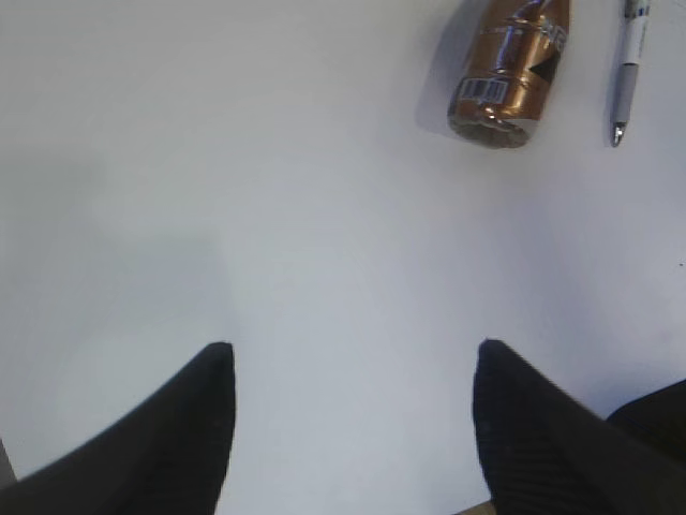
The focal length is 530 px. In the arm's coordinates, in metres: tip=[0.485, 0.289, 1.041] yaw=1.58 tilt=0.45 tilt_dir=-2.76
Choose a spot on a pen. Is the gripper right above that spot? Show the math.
Pen: at (632, 16)
Going straight down, the gripper lands at: (411, 301)
Error right in the picture ≈ 0.148 m
Error up in the picture ≈ 0.194 m
Picture right, in the arm's axes = (cos(yaw), sin(yaw)) = (cos(1.58), sin(1.58)) = (-0.009, 1.000)
Picture up, in the arm's axes = (-sin(yaw), cos(yaw)) = (-1.000, -0.009)
Move = error right · picture right + error up · picture up = 0.148 · (-0.009, 1.000) + 0.194 · (-1.000, -0.009) = (-0.195, 0.146) m
Goal = tip + move = (0.485, 0.289) + (-0.195, 0.146) = (0.290, 0.435) m
Length of the move = √((-0.195)² + 0.146²) = 0.244 m
Lined up (within 0.02 m)? 0.244 ≥ 0.02, so no
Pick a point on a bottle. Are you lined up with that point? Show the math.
Bottle: at (498, 101)
Going straight down, the gripper lands at: (411, 301)
Error right in the picture ≈ 0.055 m
Error up in the picture ≈ 0.124 m
Picture right, in the arm's axes = (cos(yaw), sin(yaw)) = (cos(1.58), sin(1.58)) = (-0.009, 1.000)
Picture up, in the arm's axes = (-sin(yaw), cos(yaw)) = (-1.000, -0.009)
Move = error right · picture right + error up · picture up = 0.055 · (-0.009, 1.000) + 0.124 · (-1.000, -0.009) = (-0.124, 0.054) m
Goal = tip + move = (0.485, 0.289) + (-0.124, 0.054) = (0.361, 0.343) m
Length of the move = √((-0.124)² + 0.054²) = 0.135 m
Lined up (within 0.02 m)? 0.135 ≥ 0.02, so no
